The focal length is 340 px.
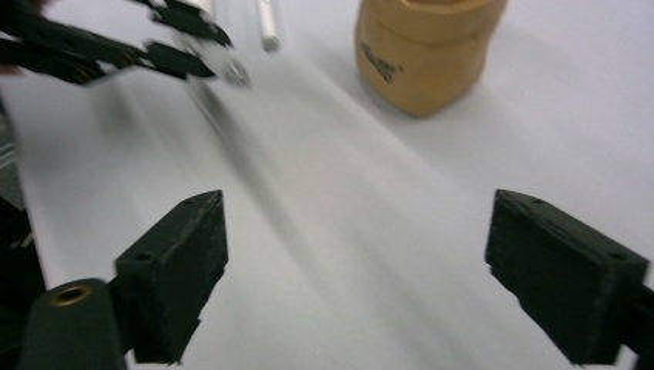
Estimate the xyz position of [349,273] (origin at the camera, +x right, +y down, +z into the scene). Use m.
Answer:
(0.012, 0.046, 0.175)

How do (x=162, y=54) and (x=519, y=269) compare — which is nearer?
(x=519, y=269)

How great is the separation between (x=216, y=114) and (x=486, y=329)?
0.211 m

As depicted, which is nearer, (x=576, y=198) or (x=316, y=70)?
(x=576, y=198)

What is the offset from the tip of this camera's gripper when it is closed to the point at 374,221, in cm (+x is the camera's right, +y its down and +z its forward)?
(1.8, 1.2, 7.5)

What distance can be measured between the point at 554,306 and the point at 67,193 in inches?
10.57

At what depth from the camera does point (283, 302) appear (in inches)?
6.77

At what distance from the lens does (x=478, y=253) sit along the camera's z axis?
0.566ft

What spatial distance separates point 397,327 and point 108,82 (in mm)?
282

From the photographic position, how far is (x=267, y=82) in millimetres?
250

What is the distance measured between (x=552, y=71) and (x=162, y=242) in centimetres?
25.8

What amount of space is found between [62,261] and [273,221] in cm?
12.9

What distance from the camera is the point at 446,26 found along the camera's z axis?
0.155 meters

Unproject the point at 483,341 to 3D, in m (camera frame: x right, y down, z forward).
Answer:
(0.073, 0.072, 0.153)

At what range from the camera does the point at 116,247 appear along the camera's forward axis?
7.79 inches

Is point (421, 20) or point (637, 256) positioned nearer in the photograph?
point (637, 256)

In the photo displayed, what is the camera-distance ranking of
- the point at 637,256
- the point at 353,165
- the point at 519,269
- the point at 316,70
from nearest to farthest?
the point at 637,256
the point at 519,269
the point at 353,165
the point at 316,70

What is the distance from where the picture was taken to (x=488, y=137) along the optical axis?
8.05 inches

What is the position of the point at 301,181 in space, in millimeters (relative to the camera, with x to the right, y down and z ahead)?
(-15, -3, 205)

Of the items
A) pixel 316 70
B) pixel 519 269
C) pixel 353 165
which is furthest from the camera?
pixel 316 70

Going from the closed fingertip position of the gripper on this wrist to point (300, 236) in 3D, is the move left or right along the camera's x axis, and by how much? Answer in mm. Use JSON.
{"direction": "left", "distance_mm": 23}

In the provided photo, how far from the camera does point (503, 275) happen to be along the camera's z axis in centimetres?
9.0

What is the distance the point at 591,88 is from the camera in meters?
0.213

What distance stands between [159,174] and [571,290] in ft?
0.730

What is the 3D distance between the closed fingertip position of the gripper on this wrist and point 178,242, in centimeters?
5.9

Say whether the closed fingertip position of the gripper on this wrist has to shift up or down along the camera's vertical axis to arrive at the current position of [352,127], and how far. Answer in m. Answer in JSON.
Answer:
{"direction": "up", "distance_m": 0.047}

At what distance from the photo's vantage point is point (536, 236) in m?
0.077
